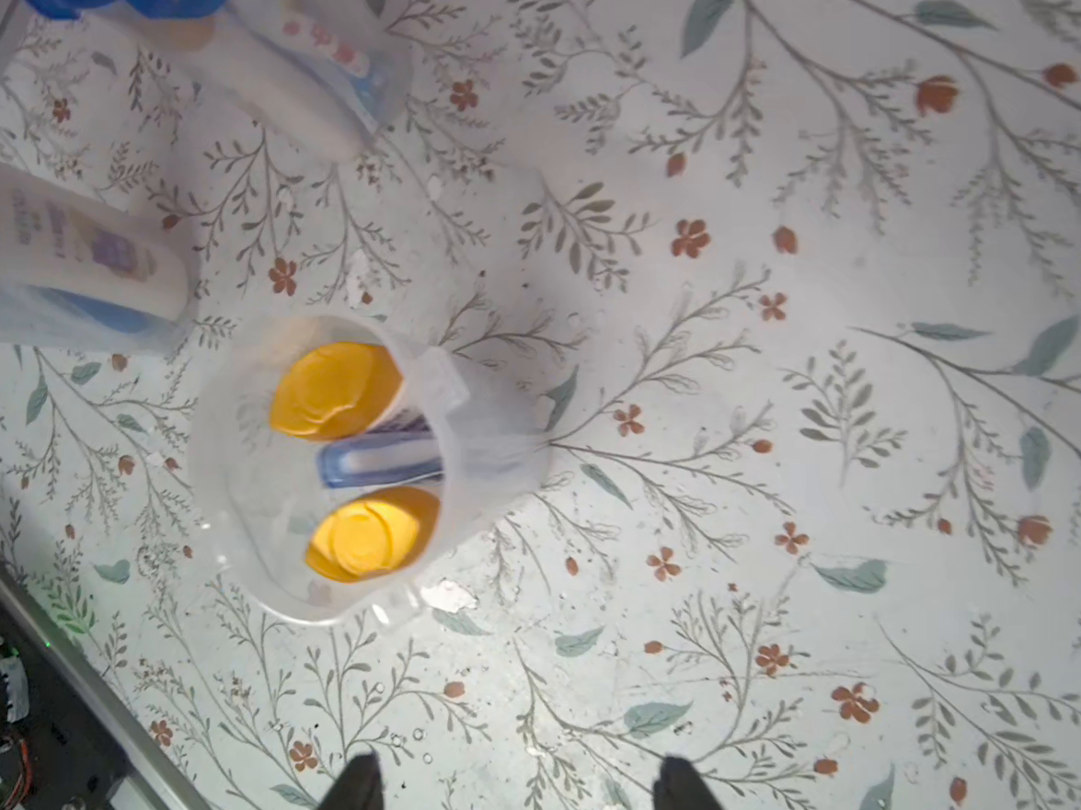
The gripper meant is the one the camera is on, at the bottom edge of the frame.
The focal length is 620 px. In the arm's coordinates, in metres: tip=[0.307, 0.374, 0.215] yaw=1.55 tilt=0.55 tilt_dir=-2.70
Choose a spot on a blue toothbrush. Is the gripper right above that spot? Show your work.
Blue toothbrush: at (379, 462)
Where the gripper would land: (635, 575)
Gap right in the picture ≈ -0.063 m
Gap up in the picture ≈ 0.048 m
Picture right, in the arm's axes = (cos(yaw), sin(yaw)) = (cos(1.55), sin(1.55)) = (0.021, 1.000)
Picture up, in the arm's axes = (-sin(yaw), cos(yaw)) = (-1.000, 0.021)
Move = gap right × picture right + gap up × picture up = -0.063 × (0.021, 1.000) + 0.048 × (-1.000, 0.021) = (-0.049, -0.062) m
Target = tip + move = (0.307, 0.374) + (-0.049, -0.062) = (0.258, 0.312) m
Distance to move = √((-0.049)² + (-0.062)²) = 0.079 m
Lined up (within 0.02 m)? 0.079 ≥ 0.02, so no
